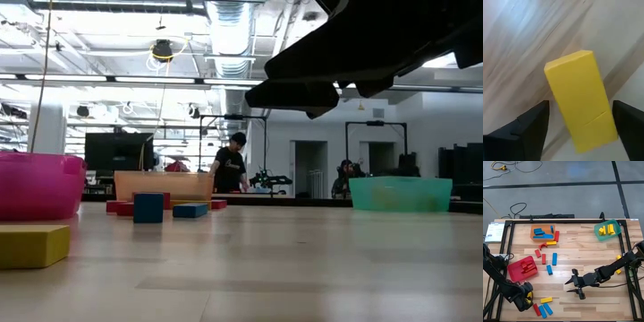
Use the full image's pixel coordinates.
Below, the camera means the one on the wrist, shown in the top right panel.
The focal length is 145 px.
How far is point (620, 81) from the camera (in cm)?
11.4
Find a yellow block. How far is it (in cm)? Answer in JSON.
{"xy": [581, 99], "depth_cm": 8.2}
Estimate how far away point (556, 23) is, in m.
0.10
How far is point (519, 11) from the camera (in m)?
0.10
